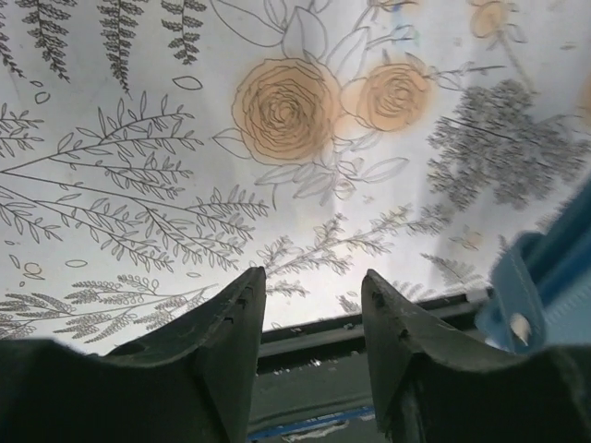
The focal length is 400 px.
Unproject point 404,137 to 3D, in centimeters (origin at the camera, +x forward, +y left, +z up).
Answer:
(16.0, -4.5, 3.4)

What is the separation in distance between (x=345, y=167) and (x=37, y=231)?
4.86 inches

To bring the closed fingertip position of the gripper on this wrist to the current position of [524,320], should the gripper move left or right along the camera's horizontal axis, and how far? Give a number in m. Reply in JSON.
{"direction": "right", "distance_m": 0.075}

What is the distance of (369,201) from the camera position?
6.89 inches

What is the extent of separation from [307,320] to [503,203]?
0.12m

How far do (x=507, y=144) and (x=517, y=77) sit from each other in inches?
1.15

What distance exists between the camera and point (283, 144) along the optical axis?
154 millimetres

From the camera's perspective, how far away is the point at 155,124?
0.14 meters

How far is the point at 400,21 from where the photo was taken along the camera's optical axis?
0.14 m

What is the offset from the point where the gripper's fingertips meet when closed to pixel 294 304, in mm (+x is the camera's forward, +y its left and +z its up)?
(53, 6, -22)

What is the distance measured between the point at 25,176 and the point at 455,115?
6.47 inches

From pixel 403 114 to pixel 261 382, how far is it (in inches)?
6.59

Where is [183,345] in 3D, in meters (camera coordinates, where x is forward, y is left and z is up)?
(0.077, 0.021, -0.024)

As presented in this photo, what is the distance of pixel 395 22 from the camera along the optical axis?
0.445 ft

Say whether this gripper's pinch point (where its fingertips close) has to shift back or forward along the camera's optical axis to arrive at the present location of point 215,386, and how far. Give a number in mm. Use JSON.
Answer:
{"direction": "back", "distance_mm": 73}

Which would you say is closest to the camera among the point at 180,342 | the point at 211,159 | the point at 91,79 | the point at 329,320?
the point at 180,342

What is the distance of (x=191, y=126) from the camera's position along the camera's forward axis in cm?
14.5

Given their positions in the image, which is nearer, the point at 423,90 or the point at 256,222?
the point at 423,90

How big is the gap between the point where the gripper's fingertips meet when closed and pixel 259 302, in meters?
0.03

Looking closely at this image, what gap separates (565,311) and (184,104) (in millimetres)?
150

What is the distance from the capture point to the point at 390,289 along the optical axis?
0.12 m

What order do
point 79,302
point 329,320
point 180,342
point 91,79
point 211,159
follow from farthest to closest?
point 329,320 > point 79,302 > point 211,159 > point 91,79 > point 180,342

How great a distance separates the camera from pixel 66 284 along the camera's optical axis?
0.17 metres

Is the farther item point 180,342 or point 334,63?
point 334,63

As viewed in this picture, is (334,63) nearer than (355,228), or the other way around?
(334,63)

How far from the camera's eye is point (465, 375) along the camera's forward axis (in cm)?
4.2

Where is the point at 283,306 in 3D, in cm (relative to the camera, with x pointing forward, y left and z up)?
(20.1, 0.6, -4.3)
